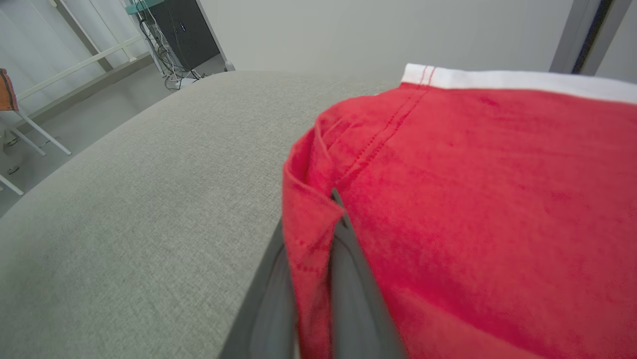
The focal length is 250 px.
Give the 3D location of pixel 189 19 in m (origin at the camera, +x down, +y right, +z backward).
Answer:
(-1.159, -0.946, -1.797)

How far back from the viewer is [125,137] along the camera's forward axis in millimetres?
348

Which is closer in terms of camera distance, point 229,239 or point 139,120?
point 229,239

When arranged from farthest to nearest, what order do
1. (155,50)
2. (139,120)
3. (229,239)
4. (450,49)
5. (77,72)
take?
(77,72)
(155,50)
(450,49)
(139,120)
(229,239)

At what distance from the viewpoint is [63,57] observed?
2.01m

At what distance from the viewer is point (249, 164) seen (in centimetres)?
21.9

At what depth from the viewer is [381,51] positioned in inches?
22.53

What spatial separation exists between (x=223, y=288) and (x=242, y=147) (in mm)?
139

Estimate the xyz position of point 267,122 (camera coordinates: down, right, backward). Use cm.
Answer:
(-5.9, -5.4, -27.2)

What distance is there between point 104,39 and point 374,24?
274.9 cm

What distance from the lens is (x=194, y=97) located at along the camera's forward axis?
0.41 m

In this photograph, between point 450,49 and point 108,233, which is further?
point 450,49

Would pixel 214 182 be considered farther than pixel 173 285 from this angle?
Yes

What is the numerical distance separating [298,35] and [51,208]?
0.66m

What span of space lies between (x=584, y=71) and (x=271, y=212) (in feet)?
1.83

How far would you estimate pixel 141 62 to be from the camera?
7.842 ft

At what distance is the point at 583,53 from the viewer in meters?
0.37

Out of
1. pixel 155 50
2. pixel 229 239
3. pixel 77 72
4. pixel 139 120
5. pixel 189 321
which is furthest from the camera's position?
pixel 77 72

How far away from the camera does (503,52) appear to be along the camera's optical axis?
435 millimetres

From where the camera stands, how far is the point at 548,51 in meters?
0.40

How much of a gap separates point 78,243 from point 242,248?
0.17 meters

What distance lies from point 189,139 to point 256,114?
8.3 centimetres

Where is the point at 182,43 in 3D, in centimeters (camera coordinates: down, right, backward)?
(-96.7, -98.4, -177.8)
